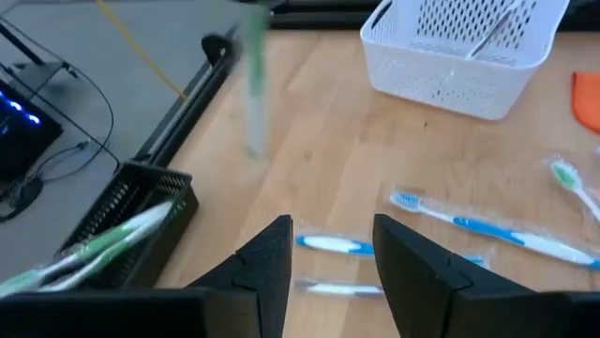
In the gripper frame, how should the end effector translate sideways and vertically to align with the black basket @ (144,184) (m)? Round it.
Move the gripper 0.22 meters left and 0.10 meters down.
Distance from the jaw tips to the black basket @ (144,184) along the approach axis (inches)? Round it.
Estimated 11 inches.
